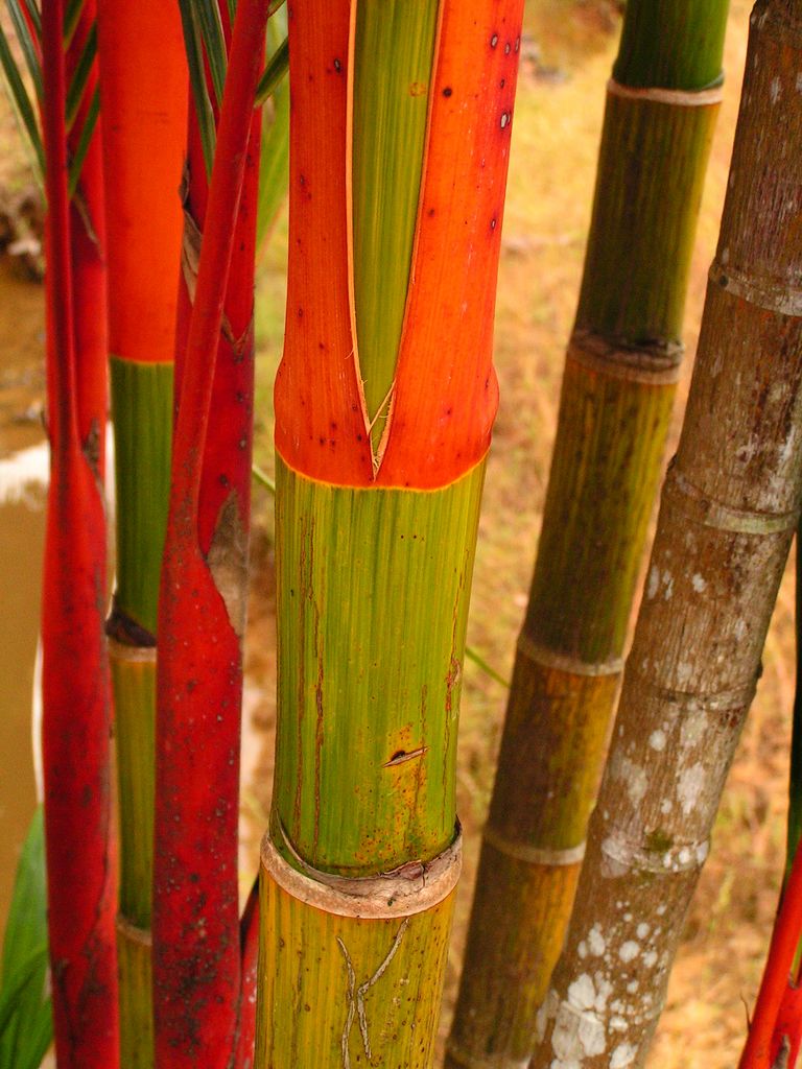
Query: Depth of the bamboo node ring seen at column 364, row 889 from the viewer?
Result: It's about 0.413 m away.
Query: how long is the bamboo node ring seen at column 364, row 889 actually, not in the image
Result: Looks like 0.041 m.
